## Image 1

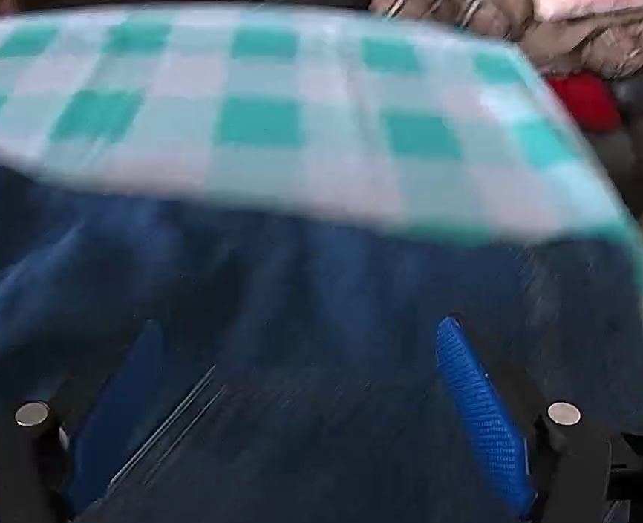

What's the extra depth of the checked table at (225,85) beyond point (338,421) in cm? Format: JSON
{"value_cm": 14.9}
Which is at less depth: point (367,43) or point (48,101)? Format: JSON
{"value": "point (48,101)"}
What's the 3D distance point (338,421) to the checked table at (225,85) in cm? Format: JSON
{"value_cm": 24.9}
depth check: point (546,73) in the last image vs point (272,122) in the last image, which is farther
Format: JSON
{"value": "point (546,73) in the last image"}
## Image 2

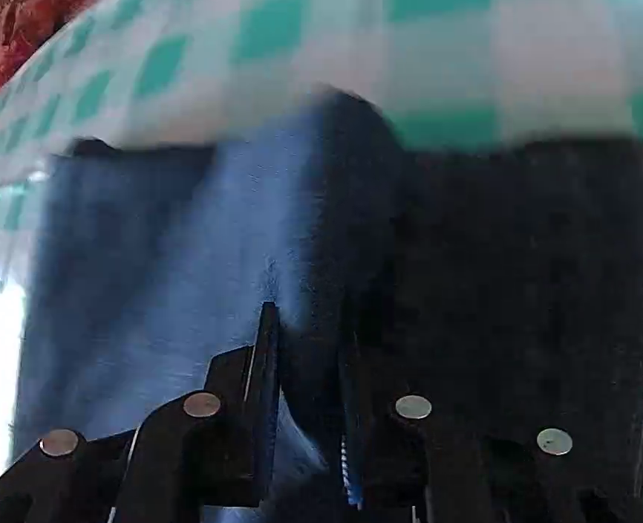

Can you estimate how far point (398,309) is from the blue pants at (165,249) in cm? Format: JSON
{"value_cm": 11.2}
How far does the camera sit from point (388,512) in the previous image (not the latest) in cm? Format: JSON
{"value_cm": 14.0}
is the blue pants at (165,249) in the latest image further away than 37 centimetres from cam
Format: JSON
{"value": false}
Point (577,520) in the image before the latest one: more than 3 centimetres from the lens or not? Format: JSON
{"value": true}
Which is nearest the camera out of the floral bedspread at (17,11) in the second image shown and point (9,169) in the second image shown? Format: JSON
{"value": "point (9,169) in the second image shown"}
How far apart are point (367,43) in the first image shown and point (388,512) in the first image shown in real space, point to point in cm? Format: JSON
{"value_cm": 37.0}
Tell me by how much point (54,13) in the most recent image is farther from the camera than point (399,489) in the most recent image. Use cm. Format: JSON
{"value_cm": 76.7}
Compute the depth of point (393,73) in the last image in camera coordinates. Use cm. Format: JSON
{"value_cm": 20.2}
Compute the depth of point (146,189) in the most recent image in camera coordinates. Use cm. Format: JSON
{"value_cm": 21.5}
